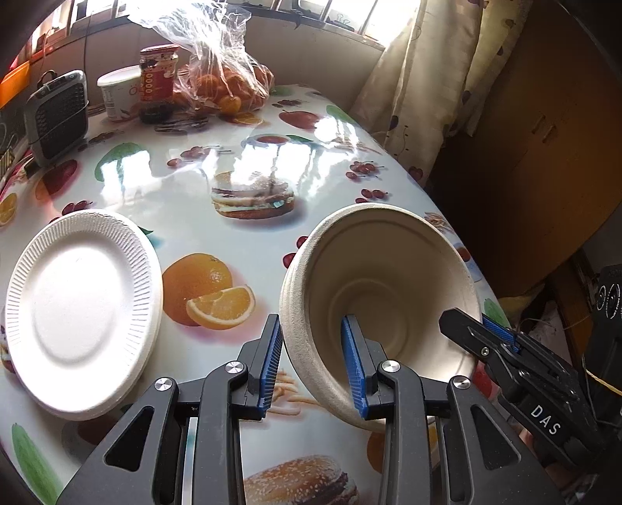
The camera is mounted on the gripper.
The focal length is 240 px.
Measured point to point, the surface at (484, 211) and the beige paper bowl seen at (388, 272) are 92 cm apart.
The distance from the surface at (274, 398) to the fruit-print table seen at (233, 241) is 14 cm.
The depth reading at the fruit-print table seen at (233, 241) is 21 cm.
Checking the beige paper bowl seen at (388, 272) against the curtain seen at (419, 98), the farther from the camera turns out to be the curtain.
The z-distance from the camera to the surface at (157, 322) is 14 cm.
